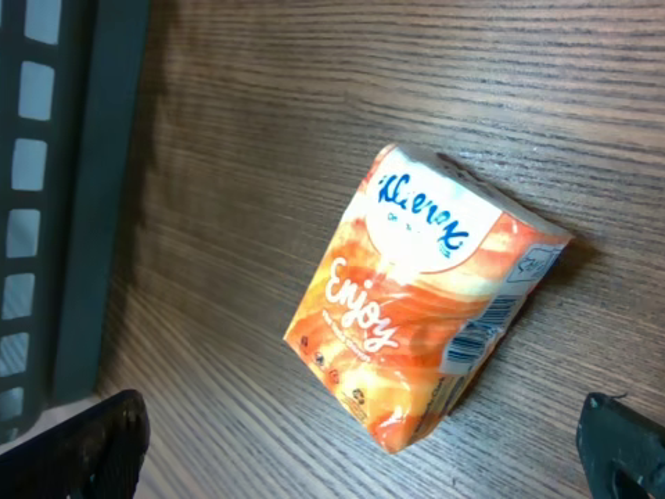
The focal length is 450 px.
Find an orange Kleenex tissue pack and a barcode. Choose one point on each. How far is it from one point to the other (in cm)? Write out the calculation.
Orange Kleenex tissue pack: pixel (439, 257), depth ≈ 10.8 cm
Barcode: pixel (498, 312), depth ≈ 11.4 cm
Difference in the image plane ≈ 2.1 cm
Depth difference = 11.4 - 10.8 = 0.6 cm
Straight-line distance = √(difference in the image plane² + depth difference²) = √(2.1² + 0.6²) = 2.2 cm
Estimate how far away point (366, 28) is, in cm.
15.8
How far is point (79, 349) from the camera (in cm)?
28.3
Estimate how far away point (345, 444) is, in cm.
16.8
